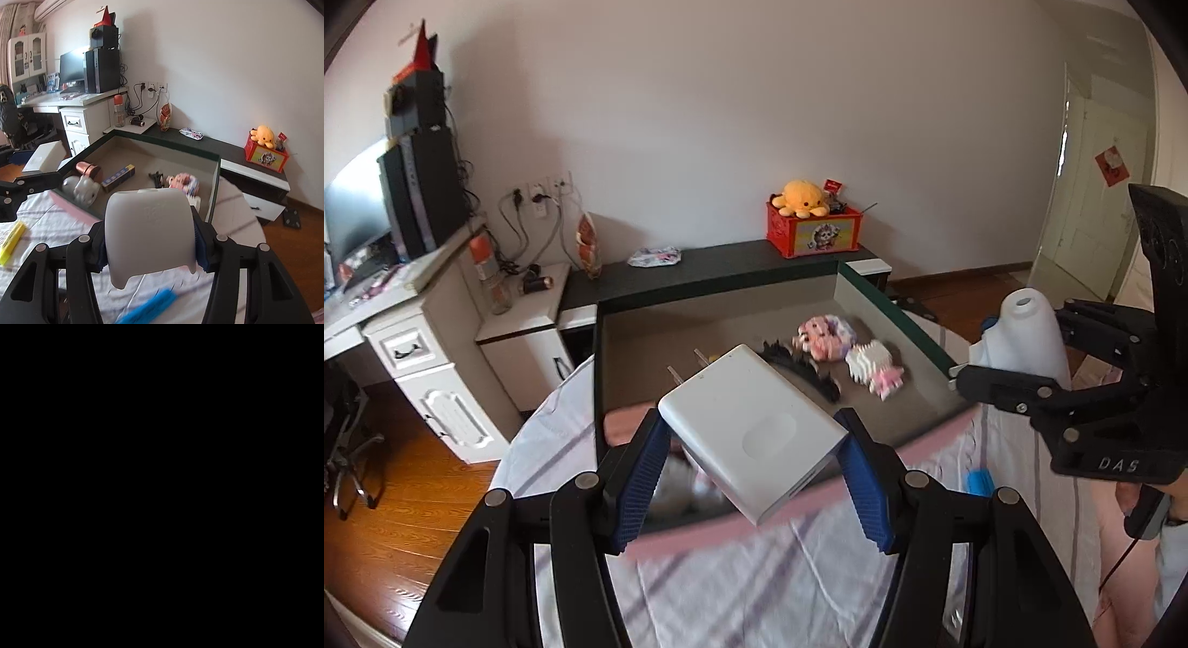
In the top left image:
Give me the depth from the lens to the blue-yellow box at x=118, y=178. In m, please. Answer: 0.292
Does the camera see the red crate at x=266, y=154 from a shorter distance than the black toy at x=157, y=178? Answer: nope
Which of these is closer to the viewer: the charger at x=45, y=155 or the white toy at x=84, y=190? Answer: charger
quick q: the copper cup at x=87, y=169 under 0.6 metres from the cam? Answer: yep
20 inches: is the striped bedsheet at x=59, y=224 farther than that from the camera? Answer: nope
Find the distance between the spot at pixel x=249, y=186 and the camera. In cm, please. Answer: 93.8
